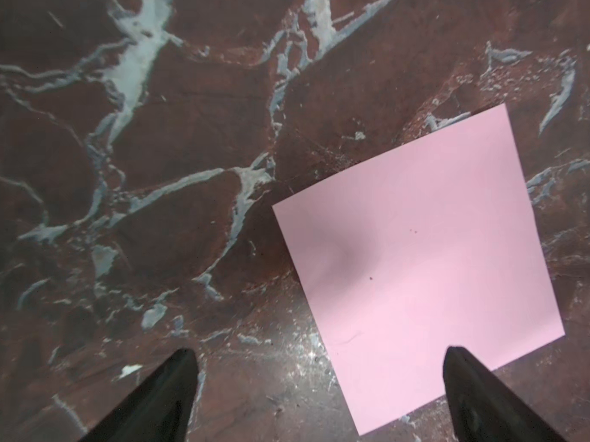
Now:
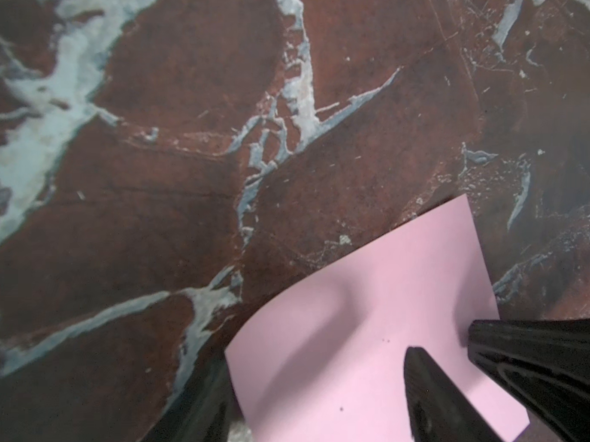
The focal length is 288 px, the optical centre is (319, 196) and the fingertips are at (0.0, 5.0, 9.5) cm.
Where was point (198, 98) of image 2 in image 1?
[236, 20]
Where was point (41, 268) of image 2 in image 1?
[144, 147]
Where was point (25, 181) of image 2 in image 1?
[131, 88]
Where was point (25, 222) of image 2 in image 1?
[133, 116]
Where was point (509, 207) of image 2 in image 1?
[543, 108]
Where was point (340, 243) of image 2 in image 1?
[355, 139]
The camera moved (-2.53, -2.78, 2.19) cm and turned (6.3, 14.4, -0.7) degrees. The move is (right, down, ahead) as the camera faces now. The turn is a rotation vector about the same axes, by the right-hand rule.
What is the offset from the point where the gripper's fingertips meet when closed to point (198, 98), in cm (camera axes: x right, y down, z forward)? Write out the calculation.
Match in image 1: (236, 20)
Lens distortion: small, but non-square pixels can throw off triangulation
Depth by eye ~ 9.8 cm
Right of the camera ~ -4.1 cm
Down from the camera ~ -3.1 cm
Offset = (right, down, depth) - fingertips = (-4.1, -3.1, 9.8) - (0.0, 5.0, 9.5) = (-4.1, -8.1, 0.3) cm
Would the fingertips close on that exact spot? no
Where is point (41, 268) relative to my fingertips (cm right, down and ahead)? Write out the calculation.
Match in image 1: (144, 147)
Lens distortion: small, but non-square pixels can throw off triangulation
Depth by eye ~ 8.2 cm
Right of the camera ~ -8.0 cm
Down from the camera ~ 1.9 cm
Offset = (right, down, depth) - fingertips = (-8.0, 1.9, 8.2) - (0.0, 5.0, 9.5) = (-8.0, -3.1, -1.3) cm
Would the fingertips close on that exact spot? no
